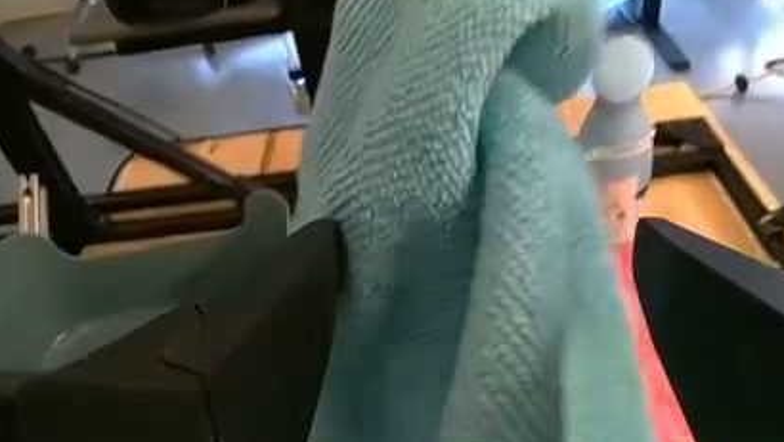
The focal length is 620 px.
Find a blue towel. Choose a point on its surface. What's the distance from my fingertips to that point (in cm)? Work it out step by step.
Where the fingertips would meet: pixel (497, 242), depth: about 10.9 cm
Blue towel: pixel (463, 176), depth: about 9.8 cm
Forward = object depth - fingertip depth = 9.8 - 10.9 = -1.1 cm
Right of the fingertips: about -0.6 cm
Down from the fingertips: about -1.2 cm
Distance = sqrt(forward^2 + right^2 + down^2) = sqrt((-1.1)^2 + (-0.6)^2 + (-1.2)^2) = 1.7 cm
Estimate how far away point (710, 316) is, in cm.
8.1
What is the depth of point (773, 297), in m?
0.074
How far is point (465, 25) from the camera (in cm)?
10.0
